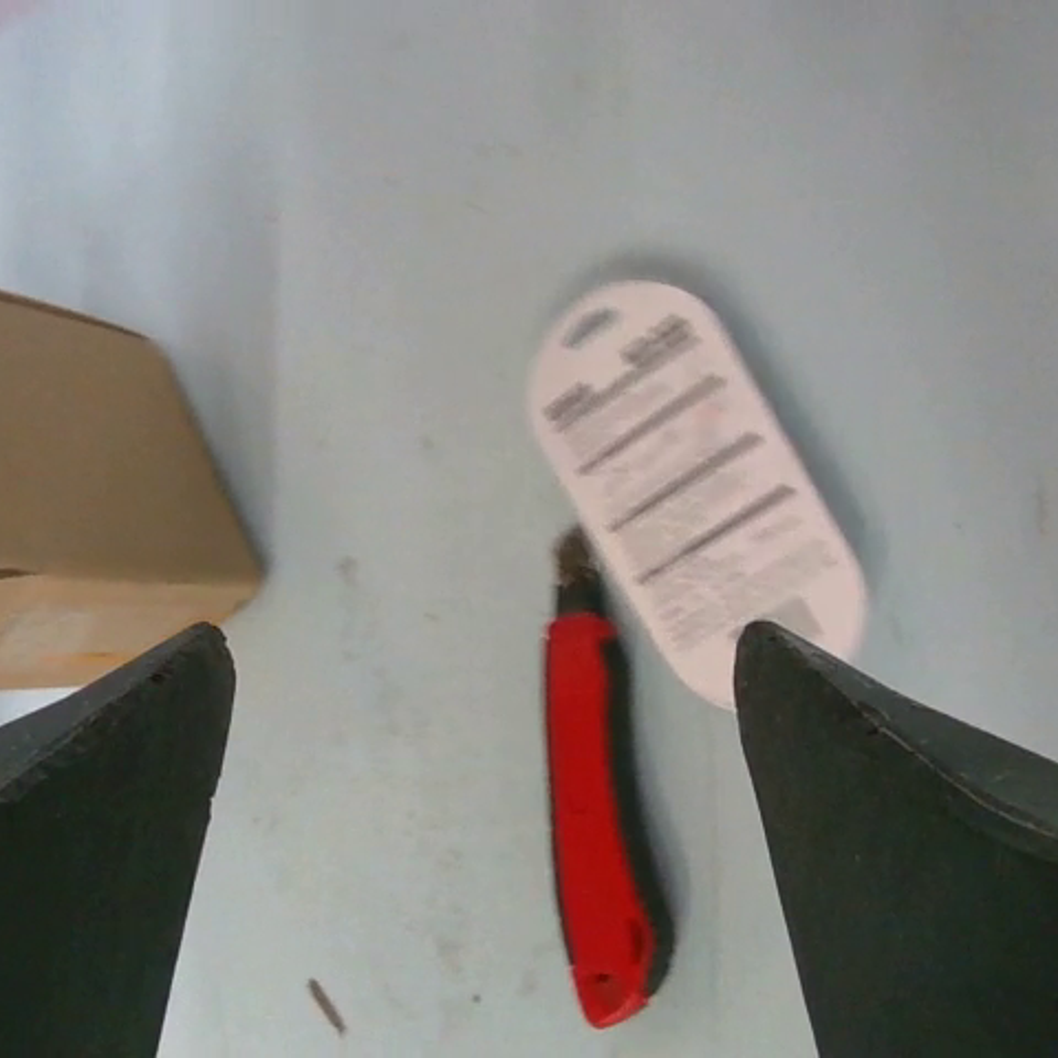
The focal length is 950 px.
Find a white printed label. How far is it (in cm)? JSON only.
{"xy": [719, 545], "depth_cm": 34.2}
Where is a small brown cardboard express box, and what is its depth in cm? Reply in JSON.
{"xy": [5, 516], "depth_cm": 37.7}
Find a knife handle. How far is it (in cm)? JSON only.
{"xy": [616, 915], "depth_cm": 32.5}
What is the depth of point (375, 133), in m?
0.47
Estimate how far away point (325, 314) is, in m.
0.47
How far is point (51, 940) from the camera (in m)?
0.09
